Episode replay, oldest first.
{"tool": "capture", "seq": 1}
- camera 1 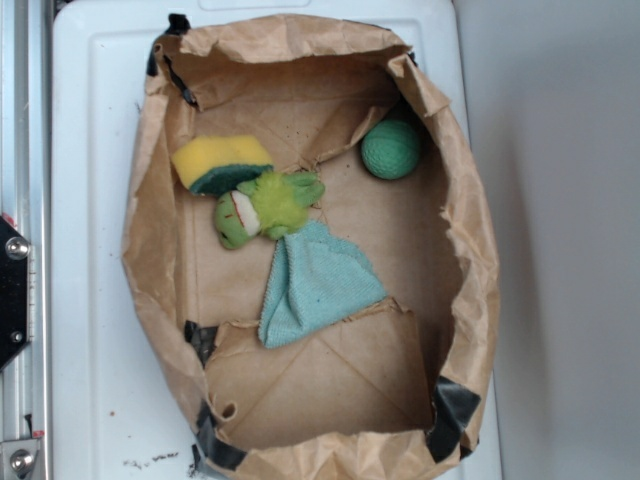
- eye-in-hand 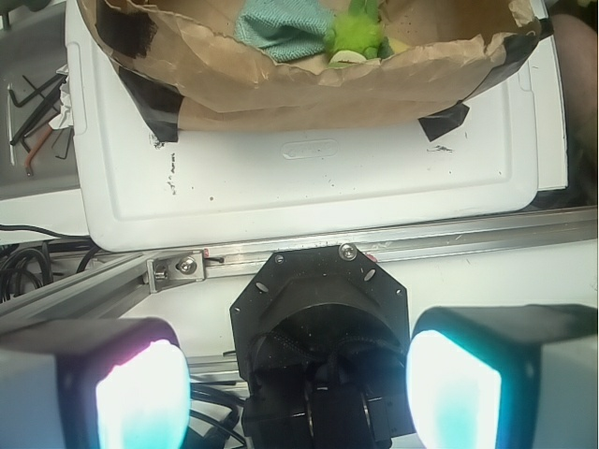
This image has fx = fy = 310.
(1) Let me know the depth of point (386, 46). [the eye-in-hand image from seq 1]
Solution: 21.1 centimeters
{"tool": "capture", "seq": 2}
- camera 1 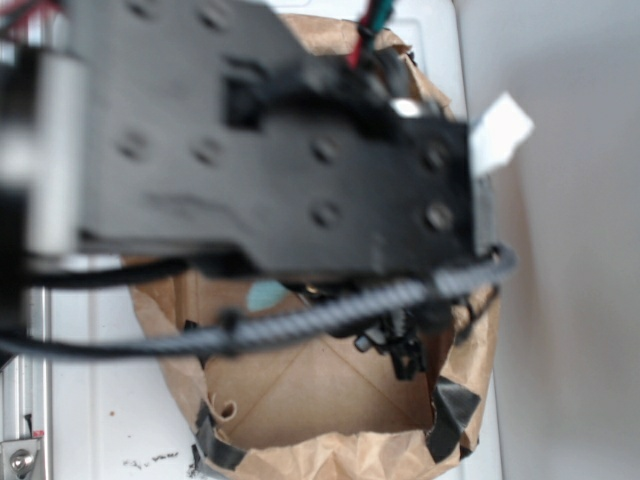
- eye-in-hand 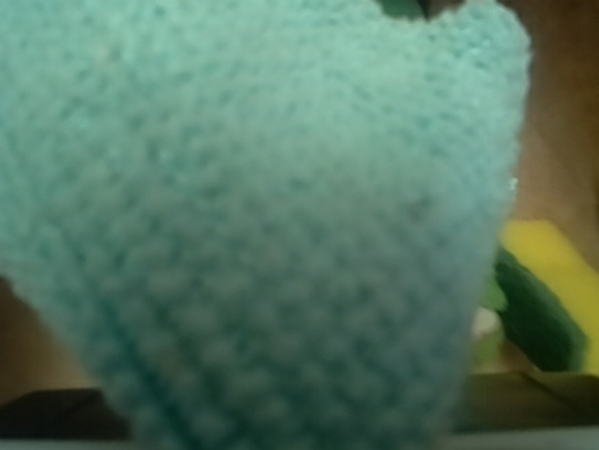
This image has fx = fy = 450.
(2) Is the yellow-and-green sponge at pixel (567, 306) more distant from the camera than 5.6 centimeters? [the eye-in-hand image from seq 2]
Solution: yes
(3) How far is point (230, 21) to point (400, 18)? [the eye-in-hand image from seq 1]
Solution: 13.1 centimeters
